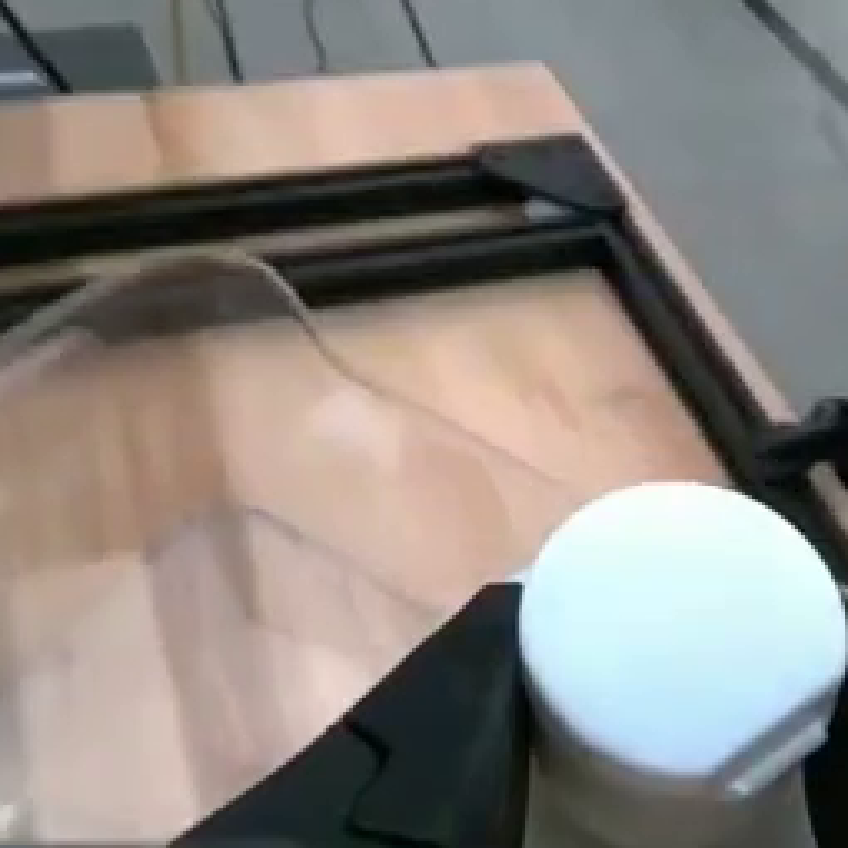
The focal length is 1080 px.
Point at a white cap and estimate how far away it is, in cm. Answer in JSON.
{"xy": [680, 593], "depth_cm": 9.3}
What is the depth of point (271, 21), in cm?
232.5
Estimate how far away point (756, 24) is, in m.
2.68
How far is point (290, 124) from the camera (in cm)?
55.7
